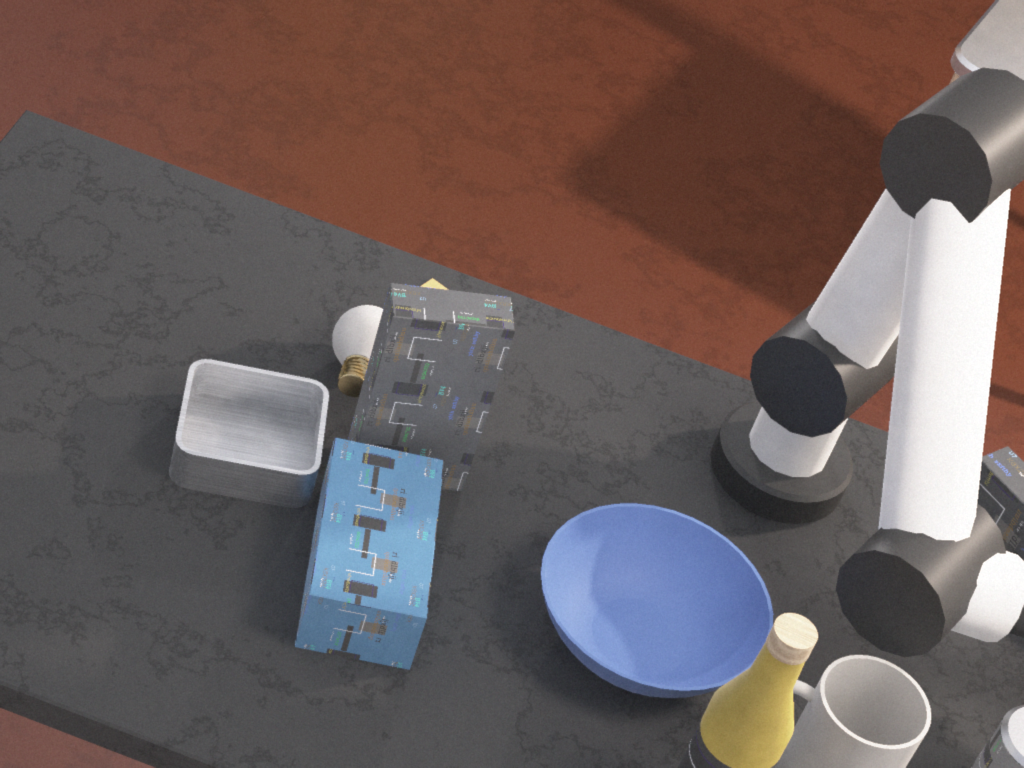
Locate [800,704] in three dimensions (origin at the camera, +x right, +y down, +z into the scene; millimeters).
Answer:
(225, 250, 1702)

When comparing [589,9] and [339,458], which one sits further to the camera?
[589,9]

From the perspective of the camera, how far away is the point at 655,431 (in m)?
1.89

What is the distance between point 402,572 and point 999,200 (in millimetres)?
516

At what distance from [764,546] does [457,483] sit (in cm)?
26.4

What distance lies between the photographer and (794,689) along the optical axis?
62.69 inches

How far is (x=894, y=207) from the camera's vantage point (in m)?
1.65

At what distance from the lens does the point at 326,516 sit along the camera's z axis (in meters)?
1.64

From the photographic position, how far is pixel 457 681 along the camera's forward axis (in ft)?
5.37

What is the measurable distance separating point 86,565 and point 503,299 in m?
0.37

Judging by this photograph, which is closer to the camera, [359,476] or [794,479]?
[359,476]

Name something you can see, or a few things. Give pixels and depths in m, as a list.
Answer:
- box (434, 375): 1.682 m
- mug (865, 711): 1.646 m

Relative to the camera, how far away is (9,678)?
1541mm

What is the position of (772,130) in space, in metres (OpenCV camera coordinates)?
(0.433, -0.421, 3.631)

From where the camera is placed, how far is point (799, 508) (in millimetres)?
1826

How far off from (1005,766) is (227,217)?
32.87 inches

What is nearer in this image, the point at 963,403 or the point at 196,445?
the point at 963,403

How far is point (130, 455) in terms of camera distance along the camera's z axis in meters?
1.72
